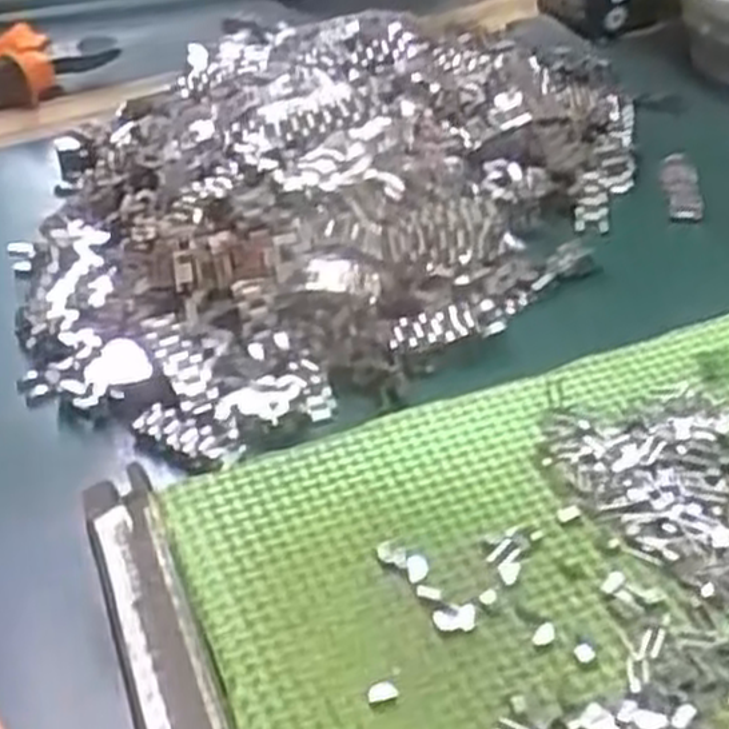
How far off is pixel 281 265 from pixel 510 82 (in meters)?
0.168

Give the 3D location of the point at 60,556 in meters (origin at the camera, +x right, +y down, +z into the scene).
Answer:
(-0.088, 0.055, 0.310)

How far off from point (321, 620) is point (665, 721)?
0.085 meters

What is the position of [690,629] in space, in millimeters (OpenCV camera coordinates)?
(80, 65, 279)

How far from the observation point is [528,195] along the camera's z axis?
16.78 inches

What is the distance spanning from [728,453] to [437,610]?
0.103 metres

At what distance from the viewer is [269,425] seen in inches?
13.35

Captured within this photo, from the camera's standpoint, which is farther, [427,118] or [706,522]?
[427,118]

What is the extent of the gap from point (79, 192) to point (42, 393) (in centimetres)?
11.0

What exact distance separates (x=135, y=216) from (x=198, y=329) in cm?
8.4

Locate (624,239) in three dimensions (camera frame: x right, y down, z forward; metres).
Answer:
(0.103, -0.050, 0.431)

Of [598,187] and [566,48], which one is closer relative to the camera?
[598,187]

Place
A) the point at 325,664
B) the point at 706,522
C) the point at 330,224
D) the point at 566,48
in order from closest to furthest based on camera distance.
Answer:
the point at 325,664 → the point at 706,522 → the point at 330,224 → the point at 566,48

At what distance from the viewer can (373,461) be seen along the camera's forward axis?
12.74 inches

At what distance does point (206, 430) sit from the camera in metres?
0.338

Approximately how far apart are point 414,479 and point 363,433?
24mm

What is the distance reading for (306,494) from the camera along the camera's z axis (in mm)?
314

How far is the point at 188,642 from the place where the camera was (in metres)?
0.266

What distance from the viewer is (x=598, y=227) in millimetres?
435

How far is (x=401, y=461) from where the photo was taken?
1.061 ft

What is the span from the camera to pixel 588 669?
271mm

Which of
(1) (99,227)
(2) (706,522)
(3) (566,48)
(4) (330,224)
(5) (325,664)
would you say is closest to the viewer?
(5) (325,664)

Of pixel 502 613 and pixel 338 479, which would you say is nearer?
pixel 502 613
